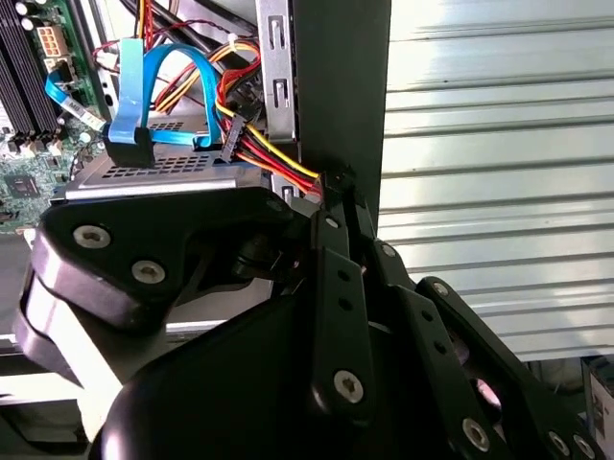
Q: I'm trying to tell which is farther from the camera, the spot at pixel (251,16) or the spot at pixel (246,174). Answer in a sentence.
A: The spot at pixel (251,16) is the more distant one.
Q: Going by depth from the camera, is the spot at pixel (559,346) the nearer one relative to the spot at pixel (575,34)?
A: nope
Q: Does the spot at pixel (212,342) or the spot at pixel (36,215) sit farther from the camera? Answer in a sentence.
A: The more distant is the spot at pixel (36,215).
